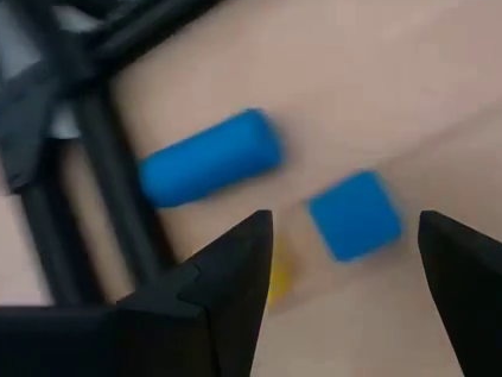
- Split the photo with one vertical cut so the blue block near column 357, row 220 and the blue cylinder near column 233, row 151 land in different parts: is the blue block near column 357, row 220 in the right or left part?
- Right
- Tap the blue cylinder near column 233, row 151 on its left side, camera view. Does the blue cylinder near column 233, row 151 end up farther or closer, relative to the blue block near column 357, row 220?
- Closer
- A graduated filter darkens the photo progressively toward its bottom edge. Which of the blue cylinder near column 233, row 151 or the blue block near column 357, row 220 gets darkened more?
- The blue block
